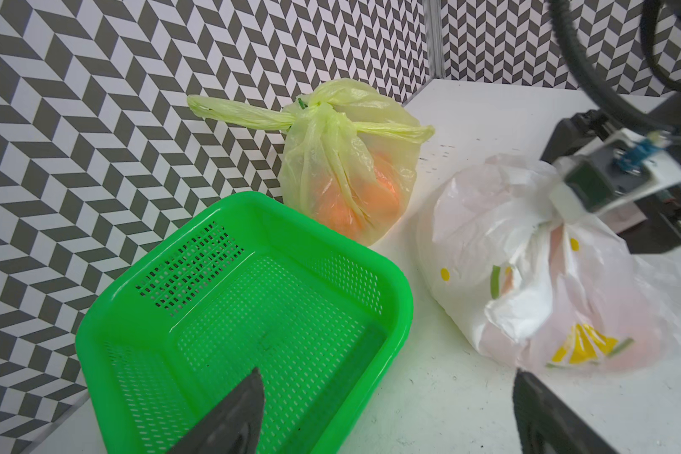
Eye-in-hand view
Q: Does the yellow-green bag located at (346,178) have to move farther from or closer to the camera to get to the white bag located at (548,295)?
A: closer
Q: Getting the basket located at (256,288) to the white bag located at (548,295) means moving it which way on screen, right or left?
A: right
Q: In the image, going from the white bag located at (548,295) to the yellow-green bag located at (346,178), is the direction up or down?
A: up
Q: In screen terms, is the yellow-green bag located at (346,178) up or down from the basket located at (256,288)?
A: up
Q: Taking the white bag located at (548,295) as the reference point, is the yellow-green bag located at (346,178) to the right or to the left in the picture?
A: left
Q: Is the width of the white bag located at (548,295) too great for fingers that open to 9.9 cm? Return a boolean.
A: true
Q: depth check: moving the white bag located at (548,295) to the basket located at (256,288), does it go closer to the camera or farther from it?
A: farther
